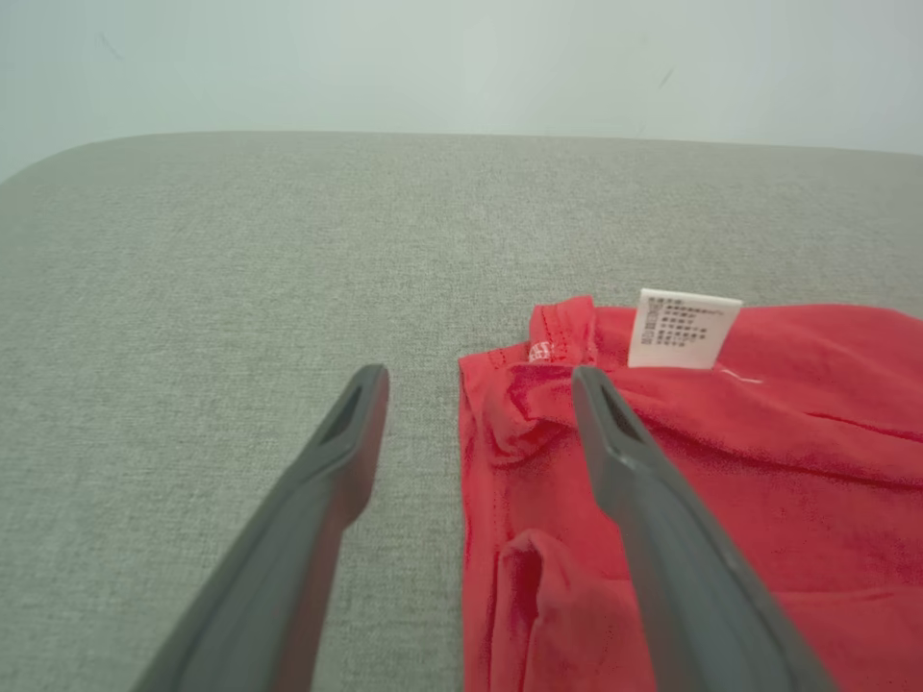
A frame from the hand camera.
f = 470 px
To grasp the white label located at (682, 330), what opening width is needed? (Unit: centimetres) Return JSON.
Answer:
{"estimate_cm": 2.9}
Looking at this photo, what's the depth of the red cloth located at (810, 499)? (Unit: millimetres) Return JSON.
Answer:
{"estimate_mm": 146}
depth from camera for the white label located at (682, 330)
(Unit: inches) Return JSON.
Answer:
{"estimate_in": 5.5}
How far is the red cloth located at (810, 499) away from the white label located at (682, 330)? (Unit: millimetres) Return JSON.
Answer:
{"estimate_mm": 71}
